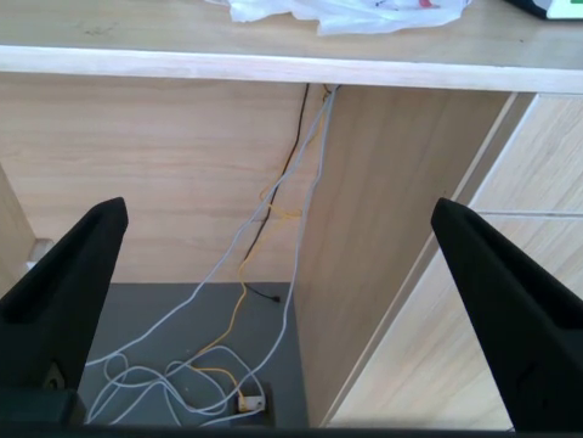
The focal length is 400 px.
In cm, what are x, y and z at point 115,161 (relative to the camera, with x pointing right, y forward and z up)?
(-41.3, 90.3, 13.3)

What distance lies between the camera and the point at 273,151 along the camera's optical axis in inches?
36.39

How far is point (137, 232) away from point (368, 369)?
714 mm

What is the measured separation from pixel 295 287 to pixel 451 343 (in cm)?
63.8

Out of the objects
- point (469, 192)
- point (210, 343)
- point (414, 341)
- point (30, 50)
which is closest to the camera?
point (30, 50)

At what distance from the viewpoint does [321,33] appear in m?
0.299

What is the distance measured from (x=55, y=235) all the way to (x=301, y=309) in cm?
71.7

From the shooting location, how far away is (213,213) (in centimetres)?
104.9

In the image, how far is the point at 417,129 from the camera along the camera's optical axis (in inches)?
20.11

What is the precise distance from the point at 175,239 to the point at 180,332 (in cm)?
27.4

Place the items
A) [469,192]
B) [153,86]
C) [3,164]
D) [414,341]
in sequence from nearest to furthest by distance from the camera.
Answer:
[469,192]
[414,341]
[153,86]
[3,164]

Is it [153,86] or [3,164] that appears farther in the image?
[3,164]

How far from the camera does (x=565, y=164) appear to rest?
421 mm

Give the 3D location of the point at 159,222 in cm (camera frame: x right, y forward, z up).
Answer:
(-36.0, 105.5, -1.0)

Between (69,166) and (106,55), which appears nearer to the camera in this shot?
(106,55)

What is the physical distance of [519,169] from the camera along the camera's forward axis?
41.9 centimetres

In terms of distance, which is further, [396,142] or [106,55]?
[396,142]

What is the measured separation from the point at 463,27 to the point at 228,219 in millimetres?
802

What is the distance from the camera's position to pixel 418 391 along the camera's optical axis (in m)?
0.746

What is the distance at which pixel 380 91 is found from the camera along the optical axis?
617 millimetres

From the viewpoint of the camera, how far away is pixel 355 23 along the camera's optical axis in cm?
29.6

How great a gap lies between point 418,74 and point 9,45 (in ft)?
0.982

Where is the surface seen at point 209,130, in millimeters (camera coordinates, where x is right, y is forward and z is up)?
(-184, 872, 191)
